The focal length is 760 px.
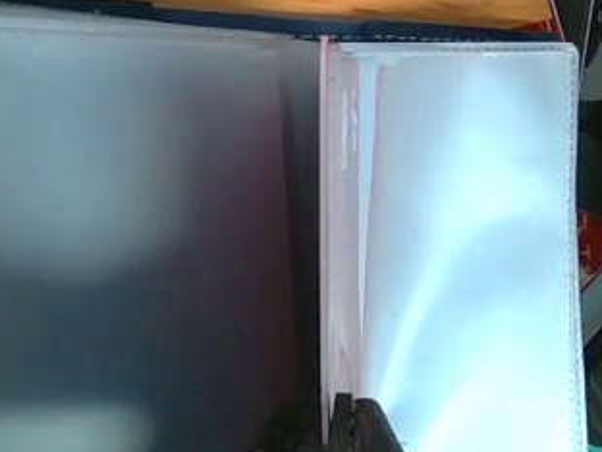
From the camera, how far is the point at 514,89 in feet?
0.452

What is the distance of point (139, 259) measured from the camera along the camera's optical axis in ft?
0.341

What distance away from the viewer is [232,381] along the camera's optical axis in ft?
0.375

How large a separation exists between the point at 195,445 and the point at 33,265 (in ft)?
0.119

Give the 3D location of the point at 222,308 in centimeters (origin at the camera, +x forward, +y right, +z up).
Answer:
(11.3, -1.1, -1.2)

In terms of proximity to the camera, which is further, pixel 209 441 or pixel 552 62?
pixel 552 62

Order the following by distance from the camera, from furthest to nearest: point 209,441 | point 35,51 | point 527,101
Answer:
point 527,101 > point 209,441 > point 35,51

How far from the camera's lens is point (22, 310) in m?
0.096

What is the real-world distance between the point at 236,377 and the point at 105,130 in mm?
41

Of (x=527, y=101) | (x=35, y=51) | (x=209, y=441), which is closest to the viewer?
(x=35, y=51)

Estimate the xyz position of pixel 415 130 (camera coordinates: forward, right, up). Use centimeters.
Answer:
(13.0, 2.0, 1.7)

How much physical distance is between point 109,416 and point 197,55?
0.051 metres

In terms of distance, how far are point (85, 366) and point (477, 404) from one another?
7.6 cm

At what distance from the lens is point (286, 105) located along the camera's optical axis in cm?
11.5

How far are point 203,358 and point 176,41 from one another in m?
0.045

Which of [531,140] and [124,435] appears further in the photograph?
[531,140]

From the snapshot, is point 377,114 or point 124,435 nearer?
point 124,435

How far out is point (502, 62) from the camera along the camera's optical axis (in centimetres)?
13.5

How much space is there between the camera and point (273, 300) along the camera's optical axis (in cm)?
11.8

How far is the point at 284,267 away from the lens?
0.393ft

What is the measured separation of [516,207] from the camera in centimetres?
14.4

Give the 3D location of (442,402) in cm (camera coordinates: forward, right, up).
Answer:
(14.0, 2.6, -3.2)
